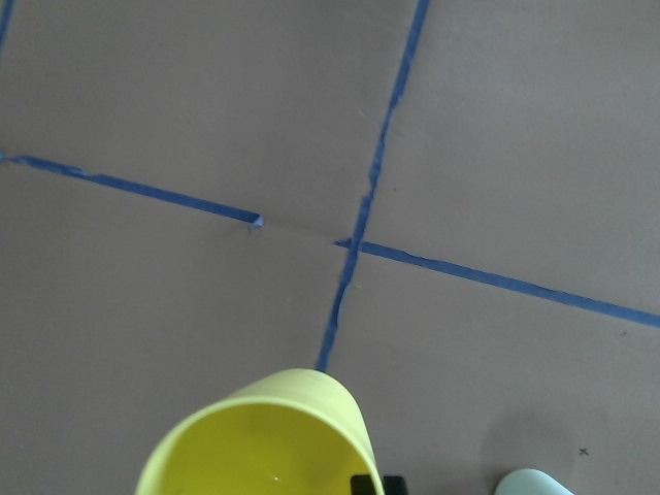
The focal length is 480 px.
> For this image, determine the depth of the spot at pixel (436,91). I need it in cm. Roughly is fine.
I'd estimate 43 cm.
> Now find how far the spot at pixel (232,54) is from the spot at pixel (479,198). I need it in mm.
I'd say 265 mm.
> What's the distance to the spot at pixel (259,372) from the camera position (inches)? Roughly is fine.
About 17 in from the camera.
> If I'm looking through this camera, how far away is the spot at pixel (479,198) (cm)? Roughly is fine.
42 cm, roughly.
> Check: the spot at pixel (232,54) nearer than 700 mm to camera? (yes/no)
yes
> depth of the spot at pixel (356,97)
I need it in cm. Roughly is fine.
The spot at pixel (356,97) sits about 44 cm away.
